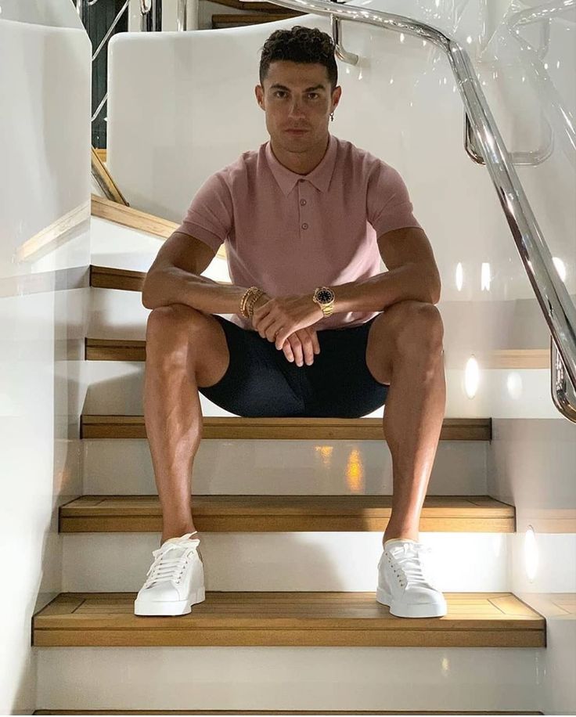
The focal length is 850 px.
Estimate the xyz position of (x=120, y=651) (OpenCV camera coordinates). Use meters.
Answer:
(-0.30, 0.52, 1.51)

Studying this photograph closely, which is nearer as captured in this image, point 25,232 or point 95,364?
point 25,232

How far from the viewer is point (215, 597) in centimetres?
168

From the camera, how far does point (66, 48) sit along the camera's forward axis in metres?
2.02

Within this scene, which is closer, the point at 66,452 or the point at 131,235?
the point at 66,452

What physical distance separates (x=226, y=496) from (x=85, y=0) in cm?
267

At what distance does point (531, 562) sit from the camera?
5.33 ft

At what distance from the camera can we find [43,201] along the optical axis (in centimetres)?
176

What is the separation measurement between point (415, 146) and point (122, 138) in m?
1.28

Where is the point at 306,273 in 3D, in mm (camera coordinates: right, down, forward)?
(45, -207, 2068)

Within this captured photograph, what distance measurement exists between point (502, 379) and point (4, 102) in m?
1.22

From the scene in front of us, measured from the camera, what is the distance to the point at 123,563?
1.75 meters

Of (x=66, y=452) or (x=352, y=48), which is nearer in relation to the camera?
(x=66, y=452)

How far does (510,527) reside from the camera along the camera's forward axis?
177cm

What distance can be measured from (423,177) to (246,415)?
97 cm

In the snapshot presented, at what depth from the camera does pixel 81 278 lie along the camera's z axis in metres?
2.17

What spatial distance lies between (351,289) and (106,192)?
1.50 metres

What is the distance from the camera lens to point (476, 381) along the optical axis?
219 centimetres

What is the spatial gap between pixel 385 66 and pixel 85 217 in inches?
43.1

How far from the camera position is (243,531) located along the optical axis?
1725mm

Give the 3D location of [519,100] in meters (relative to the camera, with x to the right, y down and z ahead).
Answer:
(0.46, -0.52, 1.71)

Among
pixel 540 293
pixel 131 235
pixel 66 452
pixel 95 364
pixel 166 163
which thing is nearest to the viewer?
pixel 540 293

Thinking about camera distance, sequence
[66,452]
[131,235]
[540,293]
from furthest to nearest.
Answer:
[131,235] → [66,452] → [540,293]
